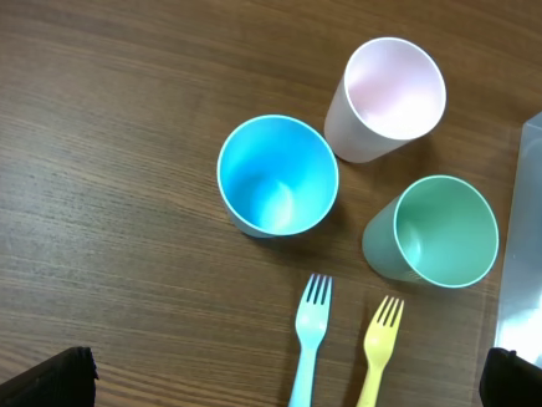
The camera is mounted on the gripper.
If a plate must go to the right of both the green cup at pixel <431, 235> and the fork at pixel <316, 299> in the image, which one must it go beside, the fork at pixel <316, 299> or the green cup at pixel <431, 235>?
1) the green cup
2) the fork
1
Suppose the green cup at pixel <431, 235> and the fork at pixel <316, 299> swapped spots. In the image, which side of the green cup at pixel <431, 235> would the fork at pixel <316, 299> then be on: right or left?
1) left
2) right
2
